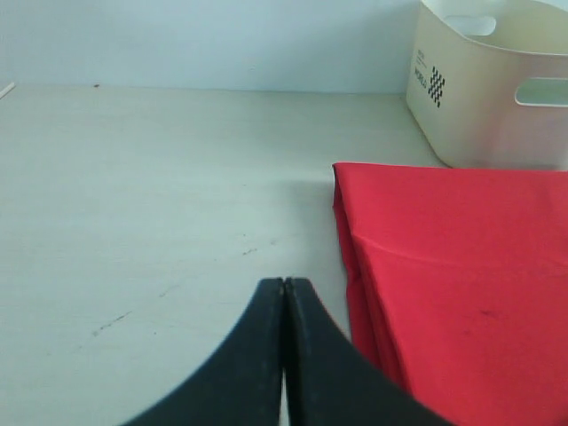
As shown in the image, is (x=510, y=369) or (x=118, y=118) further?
(x=118, y=118)

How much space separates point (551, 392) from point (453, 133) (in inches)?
10.96

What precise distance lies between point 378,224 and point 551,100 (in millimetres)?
274

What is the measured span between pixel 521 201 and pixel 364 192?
136 mm

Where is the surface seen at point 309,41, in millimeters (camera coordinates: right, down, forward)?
(37, -208, 599)

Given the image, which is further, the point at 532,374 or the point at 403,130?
the point at 403,130

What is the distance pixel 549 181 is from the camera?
402 millimetres

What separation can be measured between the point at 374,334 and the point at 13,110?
1.737ft

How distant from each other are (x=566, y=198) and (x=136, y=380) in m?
0.374

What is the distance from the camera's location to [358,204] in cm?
36.7

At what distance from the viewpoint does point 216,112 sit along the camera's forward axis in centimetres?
58.1

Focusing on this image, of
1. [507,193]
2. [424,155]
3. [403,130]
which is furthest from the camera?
[403,130]

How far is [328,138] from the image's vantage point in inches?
20.93

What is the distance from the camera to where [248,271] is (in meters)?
0.347

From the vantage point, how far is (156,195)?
1.397 ft

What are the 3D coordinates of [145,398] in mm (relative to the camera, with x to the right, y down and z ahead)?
(-81, 122, 261)

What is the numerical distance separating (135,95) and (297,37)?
24.0cm

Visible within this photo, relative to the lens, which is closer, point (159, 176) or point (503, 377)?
point (503, 377)

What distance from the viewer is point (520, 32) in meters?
0.578

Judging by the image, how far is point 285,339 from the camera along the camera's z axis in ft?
0.321

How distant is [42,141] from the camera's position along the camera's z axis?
0.503 m

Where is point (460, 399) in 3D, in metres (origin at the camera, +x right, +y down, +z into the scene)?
(0.097, 0.113, 0.242)

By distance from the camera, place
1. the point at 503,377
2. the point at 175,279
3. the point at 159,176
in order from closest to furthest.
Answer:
the point at 503,377 → the point at 175,279 → the point at 159,176
